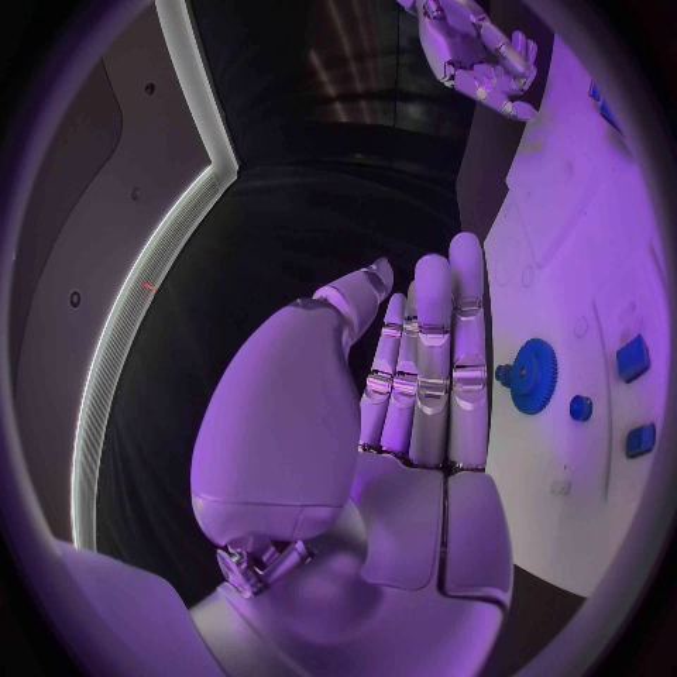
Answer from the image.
Query: Find the distance between pixel (x=491, y=270) and the camera. Answer in a sentence.
Result: Seen from the camera, pixel (x=491, y=270) lies at a depth of 9.9 in.
Query: Let me know whether pixel (x=295, y=213) is farther from the camera than 20 in.
Result: yes
Query: What's the depth of pixel (x=274, y=248) in this frame? Answer in a sentence.
Result: In this image, the depth of pixel (x=274, y=248) is roughly 32.8 in.
Query: ok so pixel (x=494, y=244) and pixel (x=501, y=419), which one is further away from the camera in this shot
Answer in a sentence.
Result: Comparing pixel (x=501, y=419) and pixel (x=494, y=244), the more distant object is pixel (x=494, y=244).
Query: How far does pixel (x=299, y=271) lie from the point of view of this shot? Answer in a sentence.
Result: From the viewpoint of this photo, pixel (x=299, y=271) is 30.4 in away.
Query: Compute the depth of pixel (x=246, y=261) in camera coordinates. Answer in a sentence.
Result: The distance between the camera and pixel (x=246, y=261) comes out to 33.0 in.
Query: Report the point-to-point distance between pixel (x=299, y=271) and pixel (x=494, y=244). Answer in a sentence.
Result: distance from pixel (x=299, y=271) to pixel (x=494, y=244) is roughly 27.0 in
Query: Estimate how far pixel (x=501, y=419) lies from pixel (x=491, y=270) in the physical scene. Answer in a sentence.
Result: From pixel (x=491, y=270) to pixel (x=501, y=419) it is 7.6 in.
